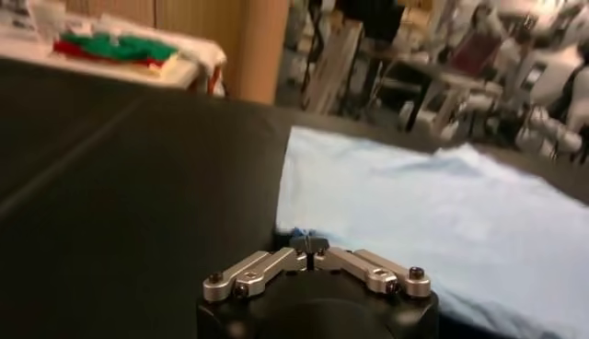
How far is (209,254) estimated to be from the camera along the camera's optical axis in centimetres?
30.4

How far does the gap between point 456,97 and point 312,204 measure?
1.708m

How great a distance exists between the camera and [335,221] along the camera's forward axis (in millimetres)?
382

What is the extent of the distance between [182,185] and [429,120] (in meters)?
2.809

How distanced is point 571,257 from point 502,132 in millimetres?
1926

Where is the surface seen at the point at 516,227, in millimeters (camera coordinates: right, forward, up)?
(329, 444, -85)

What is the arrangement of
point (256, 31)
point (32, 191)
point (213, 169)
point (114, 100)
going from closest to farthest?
1. point (32, 191)
2. point (213, 169)
3. point (114, 100)
4. point (256, 31)

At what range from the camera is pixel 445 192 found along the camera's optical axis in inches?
19.52

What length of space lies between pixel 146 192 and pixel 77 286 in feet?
0.442

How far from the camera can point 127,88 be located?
2.000 feet

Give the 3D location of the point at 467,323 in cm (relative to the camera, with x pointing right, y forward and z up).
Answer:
(15.5, 26.9, -13.7)

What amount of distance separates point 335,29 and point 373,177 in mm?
2530

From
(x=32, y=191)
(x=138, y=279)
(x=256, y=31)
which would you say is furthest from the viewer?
(x=256, y=31)

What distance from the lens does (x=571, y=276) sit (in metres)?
0.370

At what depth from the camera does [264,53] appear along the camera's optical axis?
1.618 metres

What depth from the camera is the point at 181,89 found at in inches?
26.05

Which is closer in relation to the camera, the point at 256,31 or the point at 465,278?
the point at 465,278

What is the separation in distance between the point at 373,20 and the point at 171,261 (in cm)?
222.5

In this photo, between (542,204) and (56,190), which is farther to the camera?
(542,204)

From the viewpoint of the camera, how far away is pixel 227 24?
1.765 meters

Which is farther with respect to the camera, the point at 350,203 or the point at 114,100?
the point at 114,100

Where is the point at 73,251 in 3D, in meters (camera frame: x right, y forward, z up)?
(-0.205, 0.276, -0.075)

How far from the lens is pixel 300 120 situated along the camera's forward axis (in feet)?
2.125
